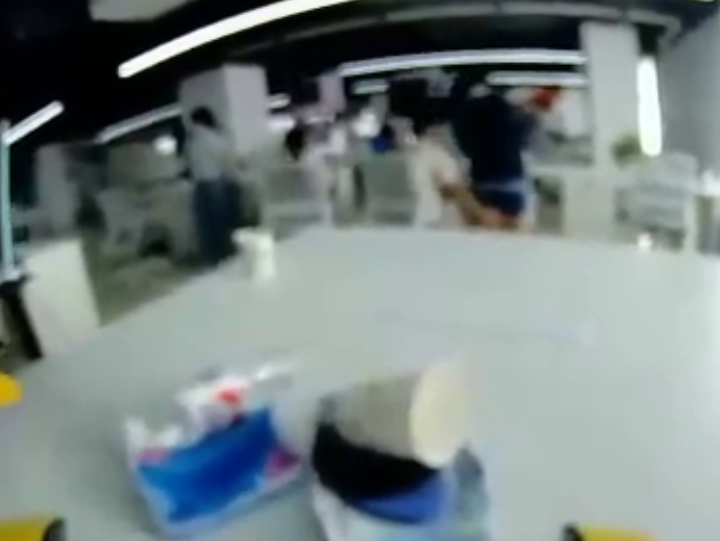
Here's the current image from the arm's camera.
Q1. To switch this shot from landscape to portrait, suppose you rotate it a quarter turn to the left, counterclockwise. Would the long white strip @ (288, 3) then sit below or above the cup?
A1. Below.

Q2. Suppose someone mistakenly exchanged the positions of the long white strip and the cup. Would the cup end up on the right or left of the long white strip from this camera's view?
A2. Left.

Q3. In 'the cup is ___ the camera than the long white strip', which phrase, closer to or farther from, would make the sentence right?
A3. Closer to.

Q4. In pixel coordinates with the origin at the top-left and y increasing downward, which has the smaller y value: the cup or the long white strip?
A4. The long white strip.

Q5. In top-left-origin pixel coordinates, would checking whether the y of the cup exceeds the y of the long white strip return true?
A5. Yes.

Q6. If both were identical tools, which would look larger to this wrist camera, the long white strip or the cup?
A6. The cup.

